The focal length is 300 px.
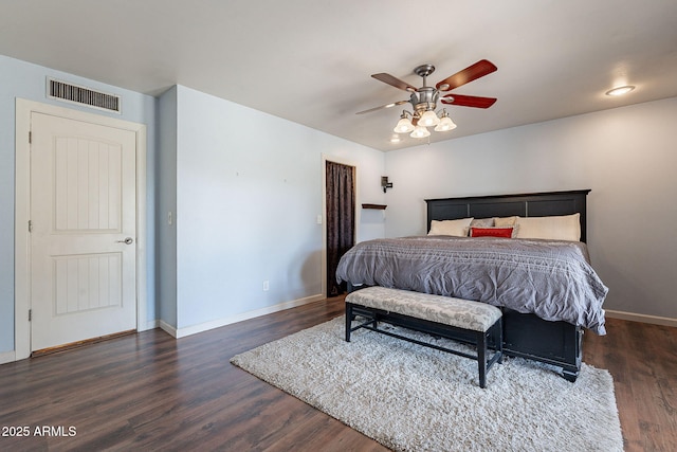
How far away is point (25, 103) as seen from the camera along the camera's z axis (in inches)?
97.0

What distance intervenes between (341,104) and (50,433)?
3.43m

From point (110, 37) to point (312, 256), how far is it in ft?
10.1

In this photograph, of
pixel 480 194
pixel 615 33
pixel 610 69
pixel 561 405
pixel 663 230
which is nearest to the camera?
pixel 561 405

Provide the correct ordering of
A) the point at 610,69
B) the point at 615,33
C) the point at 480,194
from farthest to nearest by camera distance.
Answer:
the point at 480,194 → the point at 610,69 → the point at 615,33

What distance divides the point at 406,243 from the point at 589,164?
2705mm

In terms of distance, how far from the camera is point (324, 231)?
444 centimetres

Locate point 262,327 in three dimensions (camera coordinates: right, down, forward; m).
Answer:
(-0.81, 1.08, 3.16)

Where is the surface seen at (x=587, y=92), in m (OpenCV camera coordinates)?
(2.56, -1.37, 3.05)

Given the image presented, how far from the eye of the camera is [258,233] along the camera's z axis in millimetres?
3619

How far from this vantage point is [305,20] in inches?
77.0

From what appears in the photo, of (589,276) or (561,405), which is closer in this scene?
(561,405)

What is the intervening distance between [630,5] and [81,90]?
4.26 metres

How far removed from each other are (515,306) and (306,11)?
8.03 ft

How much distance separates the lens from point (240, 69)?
2602mm

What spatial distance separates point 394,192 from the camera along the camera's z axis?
217 inches

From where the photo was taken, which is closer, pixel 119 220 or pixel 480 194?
pixel 119 220

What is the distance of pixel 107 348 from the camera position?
2.64 metres

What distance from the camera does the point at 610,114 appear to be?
3.51 m

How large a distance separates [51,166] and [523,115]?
505 cm

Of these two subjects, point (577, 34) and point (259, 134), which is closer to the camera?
point (577, 34)

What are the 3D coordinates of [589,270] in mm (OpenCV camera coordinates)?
(1806, 319, 2131)

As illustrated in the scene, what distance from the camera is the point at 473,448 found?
1437 mm
